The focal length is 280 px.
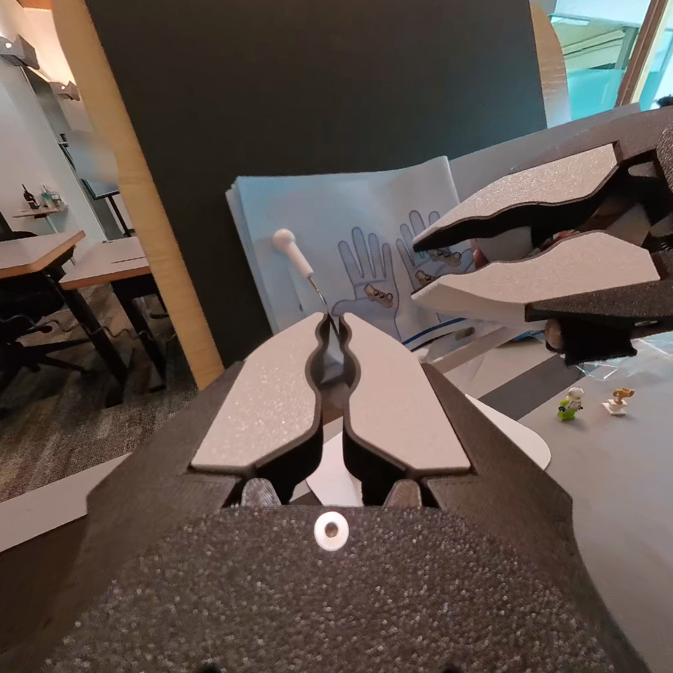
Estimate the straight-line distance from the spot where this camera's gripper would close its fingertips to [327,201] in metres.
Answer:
0.062

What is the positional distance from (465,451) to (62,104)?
21.514 ft

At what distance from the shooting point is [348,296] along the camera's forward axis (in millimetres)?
152

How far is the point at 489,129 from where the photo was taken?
0.199m

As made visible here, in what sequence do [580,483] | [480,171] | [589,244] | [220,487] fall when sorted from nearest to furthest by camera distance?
[220,487]
[589,244]
[480,171]
[580,483]

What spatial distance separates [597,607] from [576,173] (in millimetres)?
159

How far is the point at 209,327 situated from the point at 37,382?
7.714ft

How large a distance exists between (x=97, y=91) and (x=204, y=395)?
0.133 meters

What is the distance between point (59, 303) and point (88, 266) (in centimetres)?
36.7

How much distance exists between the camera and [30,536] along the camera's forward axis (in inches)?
10.61

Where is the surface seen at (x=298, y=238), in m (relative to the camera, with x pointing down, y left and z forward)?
(-0.049, 0.019, 0.140)

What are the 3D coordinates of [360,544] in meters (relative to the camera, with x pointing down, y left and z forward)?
(0.035, -0.004, 0.048)

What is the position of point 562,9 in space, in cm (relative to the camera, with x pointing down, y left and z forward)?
(-467.8, -322.4, 403.6)

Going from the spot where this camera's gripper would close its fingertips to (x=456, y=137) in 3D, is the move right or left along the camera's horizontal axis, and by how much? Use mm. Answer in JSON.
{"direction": "right", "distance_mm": 81}

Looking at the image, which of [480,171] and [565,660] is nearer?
[565,660]

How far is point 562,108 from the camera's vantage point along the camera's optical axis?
0.773ft

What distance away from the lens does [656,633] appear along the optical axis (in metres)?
0.185

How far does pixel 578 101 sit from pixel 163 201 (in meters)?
6.935

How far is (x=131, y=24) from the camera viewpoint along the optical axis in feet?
0.377

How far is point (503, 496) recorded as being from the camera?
59 millimetres

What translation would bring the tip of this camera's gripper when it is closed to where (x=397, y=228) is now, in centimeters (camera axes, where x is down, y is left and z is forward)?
(-5.4, -3.7, 2.1)

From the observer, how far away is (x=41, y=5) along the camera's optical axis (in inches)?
157.66

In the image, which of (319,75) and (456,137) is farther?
(456,137)

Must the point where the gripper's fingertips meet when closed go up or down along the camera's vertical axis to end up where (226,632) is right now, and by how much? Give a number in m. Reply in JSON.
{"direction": "down", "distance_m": 0.049}

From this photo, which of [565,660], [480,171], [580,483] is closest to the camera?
[565,660]

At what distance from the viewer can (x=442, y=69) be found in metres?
0.179
